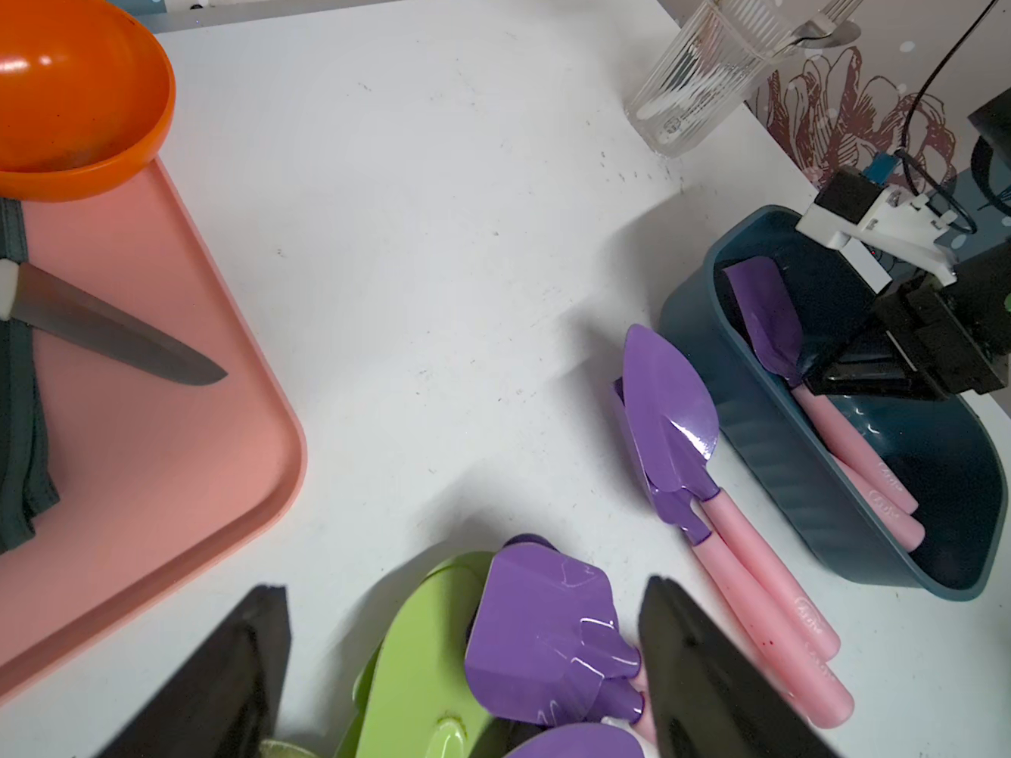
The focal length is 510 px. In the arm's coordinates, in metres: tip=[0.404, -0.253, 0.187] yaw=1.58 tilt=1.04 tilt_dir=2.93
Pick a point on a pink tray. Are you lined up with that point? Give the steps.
Pink tray: pixel (175, 464)
Going straight down, the gripper lands at: (336, 618)
Gap right in the image ≈ -0.080 m
Gap up in the image ≈ 0.058 m
Image right, in the arm's axes = (cos(yaw), sin(yaw)) = (cos(1.58), sin(1.58)) = (-0.009, 1.000)
Image up, in the arm's axes = (-sin(yaw), cos(yaw)) = (-1.000, -0.009)
Move = gap right × image right + gap up × image up = -0.080 × (-0.009, 1.000) + 0.058 × (-1.000, -0.009) = (-0.057, -0.081) m
Goal = tip + move = (0.404, -0.253) + (-0.057, -0.081) = (0.347, -0.334) m
Distance to move = √((-0.057)² + (-0.081)²) = 0.099 m
Lined up (within 0.02 m)? 0.099 ≥ 0.02, so no
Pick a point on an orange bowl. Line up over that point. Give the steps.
Orange bowl: pixel (13, 76)
Going straight down, the gripper lands at: (336, 618)
Gap right in the image ≈ -0.191 m
Gap up in the image ≈ 0.219 m
Image right, in the arm's axes = (cos(yaw), sin(yaw)) = (cos(1.58), sin(1.58)) = (-0.009, 1.000)
Image up, in the arm's axes = (-sin(yaw), cos(yaw)) = (-1.000, -0.009)
Move = gap right × image right + gap up × image up = -0.191 × (-0.009, 1.000) + 0.219 × (-1.000, -0.009) = (-0.217, -0.193) m
Goal = tip + move = (0.404, -0.253) + (-0.217, -0.193) = (0.187, -0.446) m
Distance to move = √((-0.217)² + (-0.193)²) = 0.290 m
Lined up to begin with (within 0.02 m)? 0.290 ≥ 0.02, so no
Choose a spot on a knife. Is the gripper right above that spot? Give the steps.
Knife: pixel (8, 290)
Going straight down, the gripper lands at: (336, 618)
Gap right in the image ≈ -0.163 m
Gap up in the image ≈ 0.120 m
Image right, in the arm's axes = (cos(yaw), sin(yaw)) = (cos(1.58), sin(1.58)) = (-0.009, 1.000)
Image up, in the arm's axes = (-sin(yaw), cos(yaw)) = (-1.000, -0.009)
Move = gap right × image right + gap up × image up = -0.163 × (-0.009, 1.000) + 0.120 × (-1.000, -0.009) = (-0.119, -0.164) m
Goal = tip + move = (0.404, -0.253) + (-0.119, -0.164) = (0.285, -0.417) m
Distance to move = √((-0.119)² + (-0.164)²) = 0.203 m
Lined up (within 0.02 m)? 0.203 ≥ 0.02, so no
